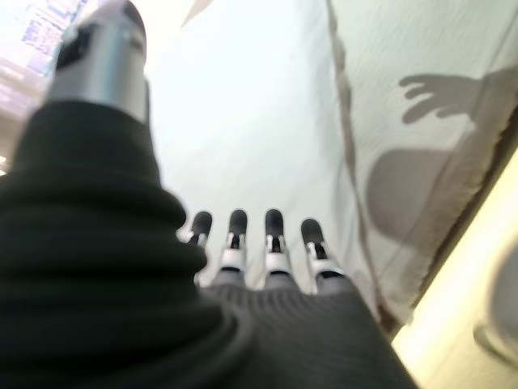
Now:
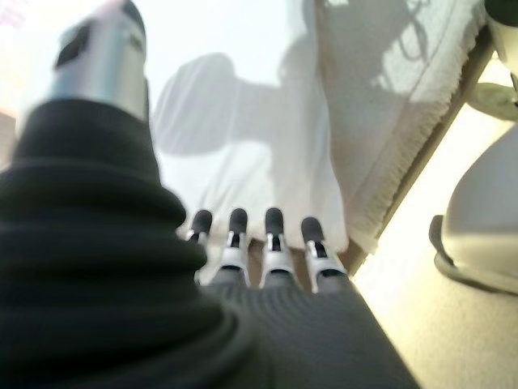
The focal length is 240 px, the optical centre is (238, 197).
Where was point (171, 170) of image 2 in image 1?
hidden
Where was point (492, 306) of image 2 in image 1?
out of view
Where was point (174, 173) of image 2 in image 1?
hidden
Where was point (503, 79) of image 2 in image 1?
out of view
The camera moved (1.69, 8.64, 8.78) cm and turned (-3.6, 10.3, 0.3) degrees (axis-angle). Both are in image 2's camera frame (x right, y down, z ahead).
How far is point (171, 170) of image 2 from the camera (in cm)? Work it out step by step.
Same point in image 1: hidden, so can't triangulate
Depth ≈ 33.9 cm
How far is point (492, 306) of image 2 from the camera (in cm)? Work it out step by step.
Same point in image 1: out of view, so can't triangulate
Depth ≈ 39.3 cm
